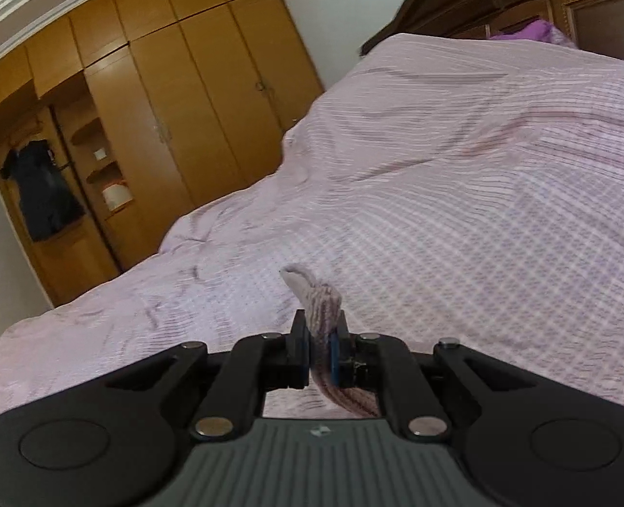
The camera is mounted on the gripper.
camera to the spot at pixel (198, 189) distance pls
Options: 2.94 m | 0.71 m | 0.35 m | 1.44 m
2.94 m
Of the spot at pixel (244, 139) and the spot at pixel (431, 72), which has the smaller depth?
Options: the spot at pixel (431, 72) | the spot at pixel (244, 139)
the spot at pixel (431, 72)
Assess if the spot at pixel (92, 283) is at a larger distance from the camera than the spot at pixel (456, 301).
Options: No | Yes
Yes
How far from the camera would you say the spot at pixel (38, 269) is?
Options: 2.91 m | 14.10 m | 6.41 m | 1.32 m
2.91 m
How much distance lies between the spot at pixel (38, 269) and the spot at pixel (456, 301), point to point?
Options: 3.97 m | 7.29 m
3.97 m
